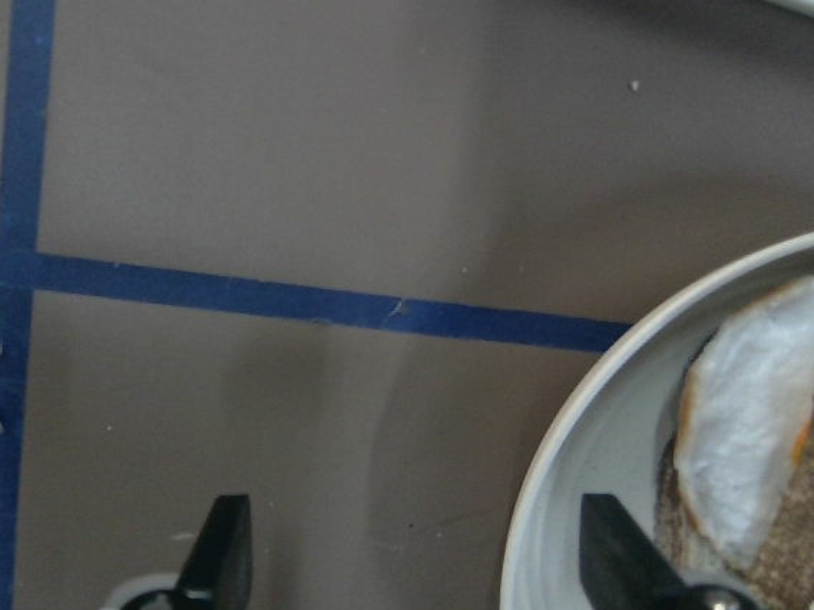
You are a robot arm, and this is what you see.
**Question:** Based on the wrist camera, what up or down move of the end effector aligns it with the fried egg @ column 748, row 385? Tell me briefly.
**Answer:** The fried egg @ column 748, row 385 is 1.2 inches up.

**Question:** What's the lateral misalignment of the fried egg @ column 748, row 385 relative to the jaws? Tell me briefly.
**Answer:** About 3.4 inches to the right, I think.

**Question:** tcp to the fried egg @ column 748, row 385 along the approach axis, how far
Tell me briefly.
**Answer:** 0.5 inches in the pointing direction.

